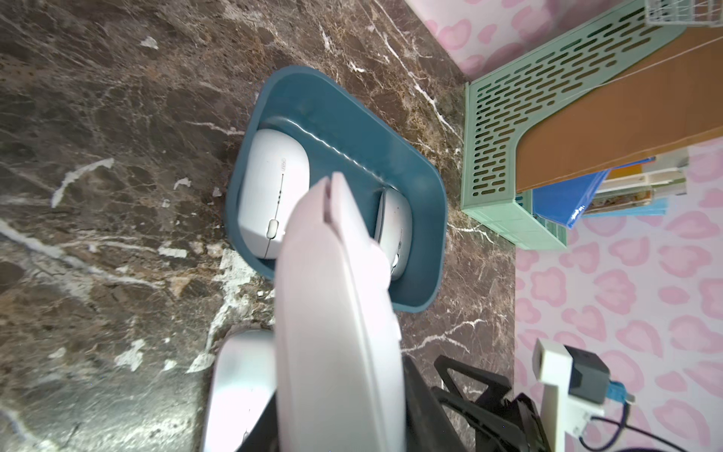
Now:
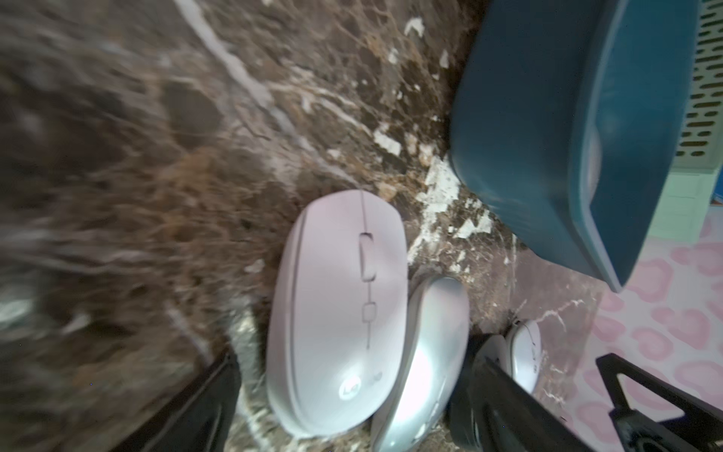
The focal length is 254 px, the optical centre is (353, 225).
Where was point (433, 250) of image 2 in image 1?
[244, 312]
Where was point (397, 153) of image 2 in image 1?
[184, 255]
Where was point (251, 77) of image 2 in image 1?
[45, 245]
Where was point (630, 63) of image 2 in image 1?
[385, 154]
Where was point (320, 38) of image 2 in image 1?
[99, 211]
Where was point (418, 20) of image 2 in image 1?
[184, 179]
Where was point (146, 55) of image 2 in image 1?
out of view
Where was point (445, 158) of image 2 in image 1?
[235, 248]
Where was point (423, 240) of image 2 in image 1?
[229, 306]
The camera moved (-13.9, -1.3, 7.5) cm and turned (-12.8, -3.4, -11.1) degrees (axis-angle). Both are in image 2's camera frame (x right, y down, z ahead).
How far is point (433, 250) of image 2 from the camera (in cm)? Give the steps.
Match in image 1: (244, 312)
Lens distortion: small
With the camera's turn undone = (244, 312) rotated by (12.8, 3.4, 11.1) degrees = (257, 232)
Parallax in x = 257 - 433 = -176 px
Pixels from centre = 257 - 353 = -96 px
Depth = (focal length × move right - pixels from centre × move ahead) / parallax = (254 × (-13.9) - (-96) × 7.5) / (-176) = (-3530.6 - (-720)) / (-176) = -2810.6 / (-176) = 16.0 cm
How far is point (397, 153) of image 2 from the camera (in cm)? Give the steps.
Match in image 1: (184, 255)
Lens distortion: small
With the camera's turn undone = (184, 255) rotated by (12.8, 3.4, 11.1) degrees = (206, 167)
Parallax in x = 206 - 397 = -191 px
Pixels from centre = 206 - 353 = -147 px
Depth = (focal length × move right - pixels from centre × move ahead) / parallax = (254 × (-13.9) - (-147) × 7.5) / (-191) = (-3530.6 - (-1102.5)) / (-191) = -2428.1 / (-191) = 12.7 cm
